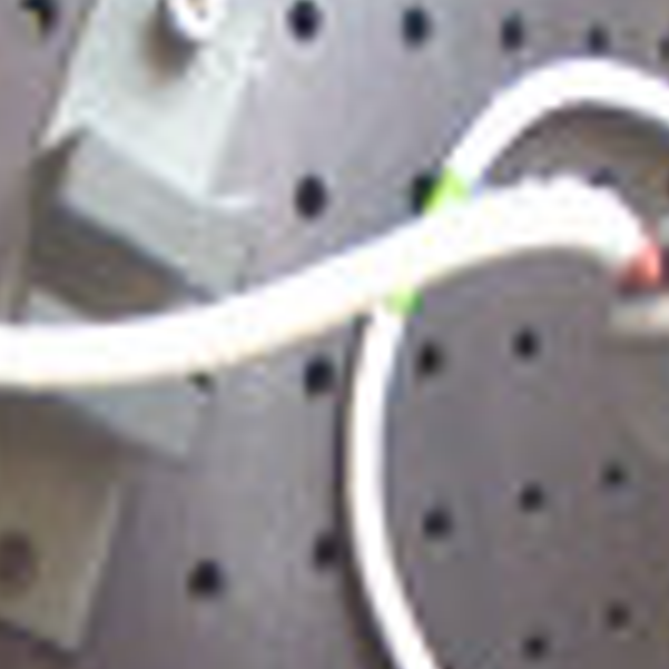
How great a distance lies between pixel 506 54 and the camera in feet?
0.680

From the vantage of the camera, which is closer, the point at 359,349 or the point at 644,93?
the point at 359,349

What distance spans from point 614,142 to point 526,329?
0.039 meters

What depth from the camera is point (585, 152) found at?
218 millimetres

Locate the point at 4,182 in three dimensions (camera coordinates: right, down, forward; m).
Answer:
(-0.052, -0.018, 0.157)

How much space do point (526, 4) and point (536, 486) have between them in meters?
0.076

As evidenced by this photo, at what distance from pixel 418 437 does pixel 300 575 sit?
31 millimetres

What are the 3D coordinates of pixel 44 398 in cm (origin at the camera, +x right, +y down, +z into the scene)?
(-4.5, 0.7, 15.8)

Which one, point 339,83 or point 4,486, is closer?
point 4,486

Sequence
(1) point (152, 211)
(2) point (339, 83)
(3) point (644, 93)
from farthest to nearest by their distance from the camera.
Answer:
(3) point (644, 93) → (2) point (339, 83) → (1) point (152, 211)

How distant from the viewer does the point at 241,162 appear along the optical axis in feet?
0.583

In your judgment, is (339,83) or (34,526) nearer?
(34,526)

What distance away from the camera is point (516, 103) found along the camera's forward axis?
0.199 m

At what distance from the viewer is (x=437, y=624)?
20.0cm

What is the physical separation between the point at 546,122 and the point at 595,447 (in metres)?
0.054

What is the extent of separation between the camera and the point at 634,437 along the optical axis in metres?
0.227

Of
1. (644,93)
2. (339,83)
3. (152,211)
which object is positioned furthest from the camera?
(644,93)

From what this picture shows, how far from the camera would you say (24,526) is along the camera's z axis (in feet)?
0.512

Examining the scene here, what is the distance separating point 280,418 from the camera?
0.182m

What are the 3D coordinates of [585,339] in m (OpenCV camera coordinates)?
(0.054, 0.001, 0.219)

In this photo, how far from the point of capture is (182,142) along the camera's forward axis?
0.168 metres

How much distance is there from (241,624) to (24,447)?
4.6 cm

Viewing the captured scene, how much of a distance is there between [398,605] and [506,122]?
72mm
